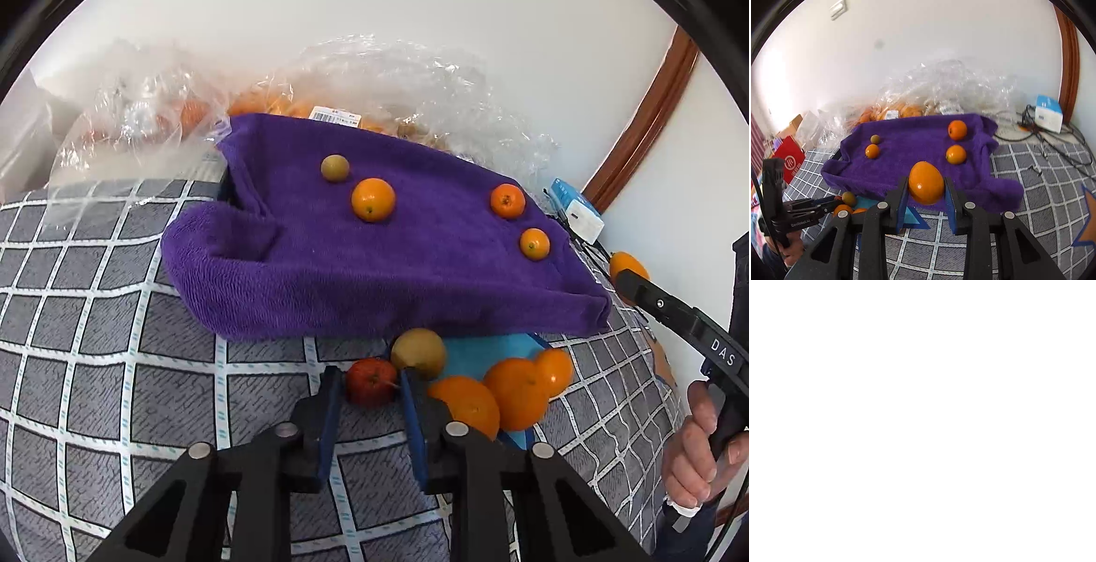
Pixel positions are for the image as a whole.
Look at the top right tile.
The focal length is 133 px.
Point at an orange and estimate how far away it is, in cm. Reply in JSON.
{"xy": [926, 183], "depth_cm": 9.9}
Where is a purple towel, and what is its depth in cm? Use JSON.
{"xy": [915, 151], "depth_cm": 27.4}
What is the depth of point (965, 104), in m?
0.335
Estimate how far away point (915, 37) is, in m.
0.320
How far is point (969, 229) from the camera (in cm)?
6.0
